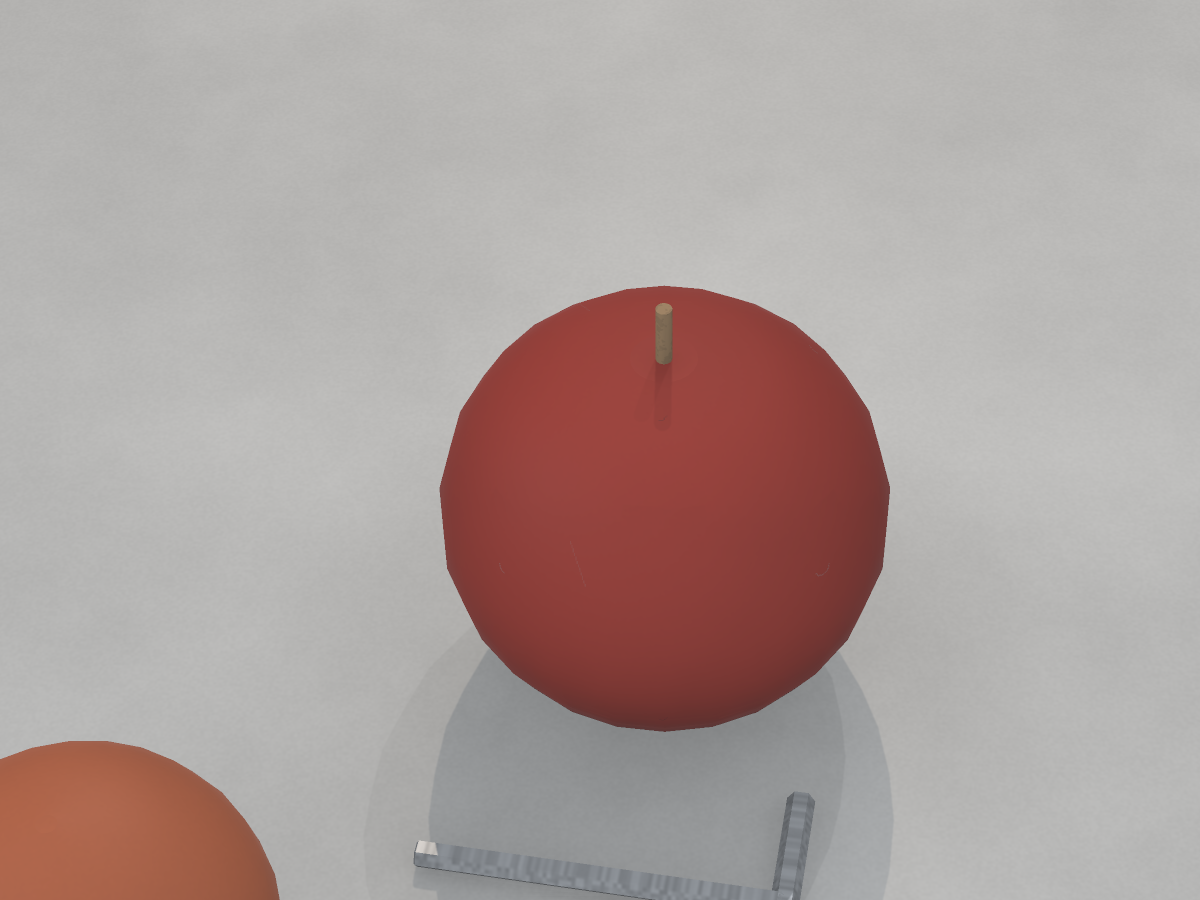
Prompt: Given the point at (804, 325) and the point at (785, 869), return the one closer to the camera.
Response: the point at (785, 869)

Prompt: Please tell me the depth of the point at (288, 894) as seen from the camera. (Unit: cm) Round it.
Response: Close to 40 centimetres.

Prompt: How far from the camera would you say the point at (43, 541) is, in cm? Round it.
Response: Its depth is about 46 centimetres.

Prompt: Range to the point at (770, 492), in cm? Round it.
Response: About 38 centimetres from the camera.

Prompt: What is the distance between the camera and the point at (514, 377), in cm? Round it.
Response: 40 centimetres or so.

